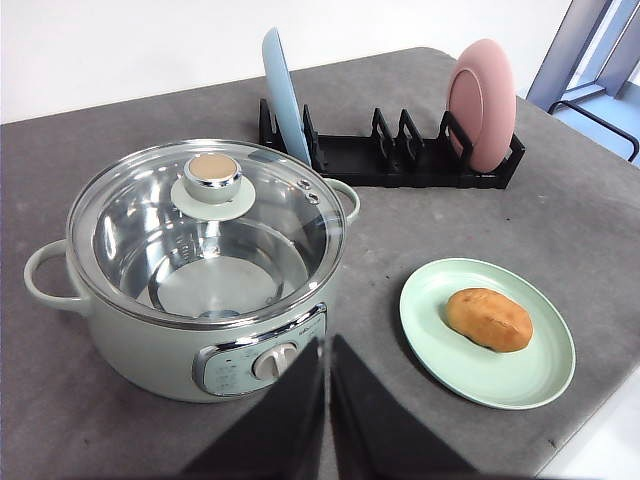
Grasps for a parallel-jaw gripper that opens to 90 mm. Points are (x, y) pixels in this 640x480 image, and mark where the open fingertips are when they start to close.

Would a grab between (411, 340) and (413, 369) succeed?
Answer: No

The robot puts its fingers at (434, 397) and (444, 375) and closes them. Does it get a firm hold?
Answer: Yes

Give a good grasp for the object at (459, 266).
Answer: [[402, 364], [422, 344]]

